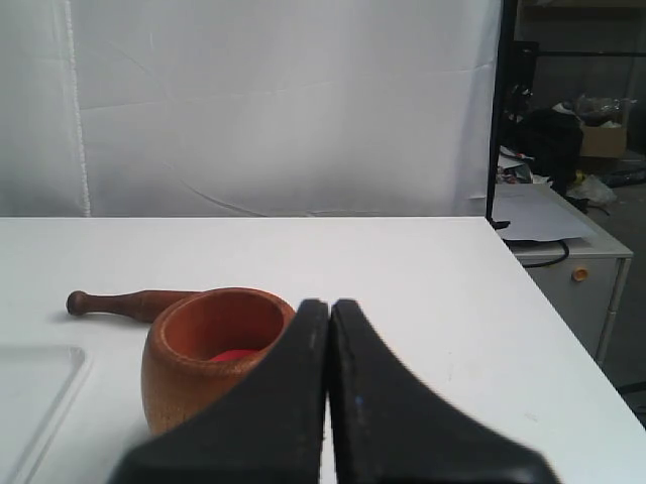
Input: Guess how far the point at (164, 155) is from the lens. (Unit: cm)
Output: 79.4 cm.
